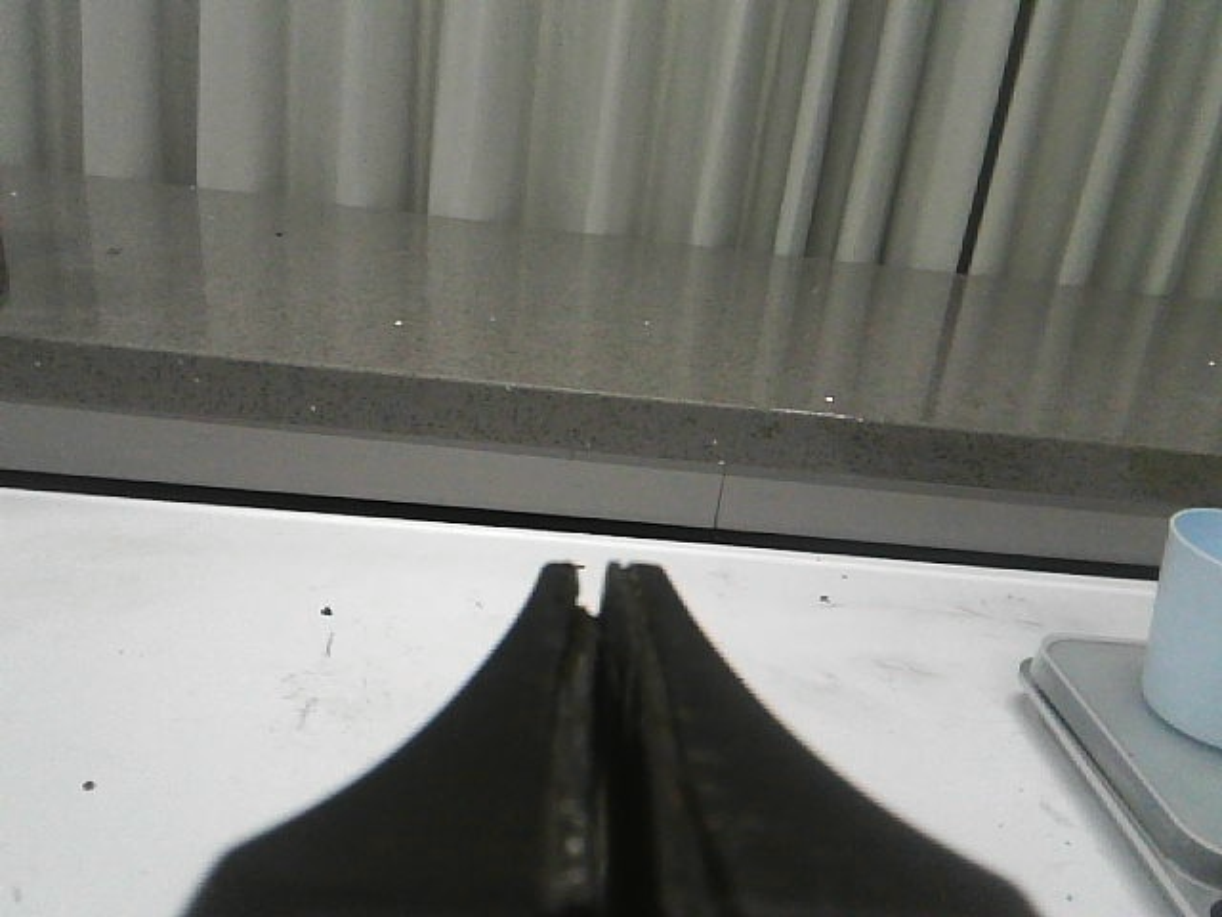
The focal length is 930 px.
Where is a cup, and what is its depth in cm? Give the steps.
Pixel: (1192, 627)
Edges: (1182, 511), (1182, 732)
Size in the image = 732 - 511 = 221 px
True size ≈ 9.4 cm
Distance = focal length * true size / size in the image = 930 * 9.4 / 221 = 39.6 cm
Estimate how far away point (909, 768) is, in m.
0.42
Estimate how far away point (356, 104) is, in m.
1.11
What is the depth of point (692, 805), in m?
0.07
